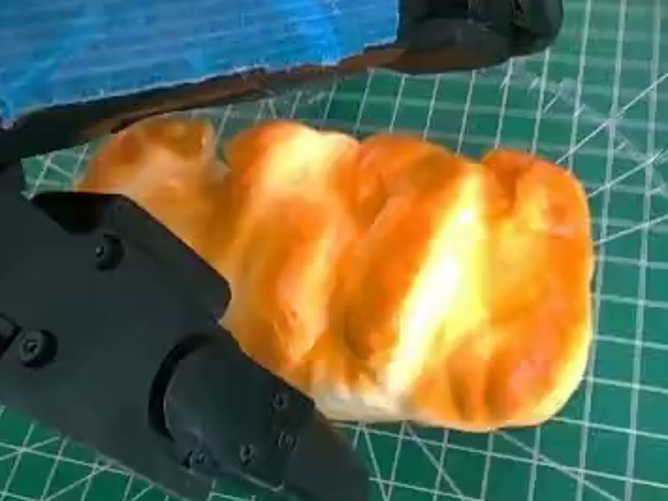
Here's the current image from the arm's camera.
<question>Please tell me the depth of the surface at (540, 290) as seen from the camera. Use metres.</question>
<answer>0.14 metres</answer>
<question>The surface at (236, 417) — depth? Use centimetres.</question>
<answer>10 centimetres</answer>
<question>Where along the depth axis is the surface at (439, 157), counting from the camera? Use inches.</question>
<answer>6 inches</answer>
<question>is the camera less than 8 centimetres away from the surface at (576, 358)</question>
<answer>nope</answer>
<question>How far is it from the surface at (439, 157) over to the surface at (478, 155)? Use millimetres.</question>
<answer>47 millimetres</answer>
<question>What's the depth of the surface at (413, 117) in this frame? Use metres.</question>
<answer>0.20 metres</answer>
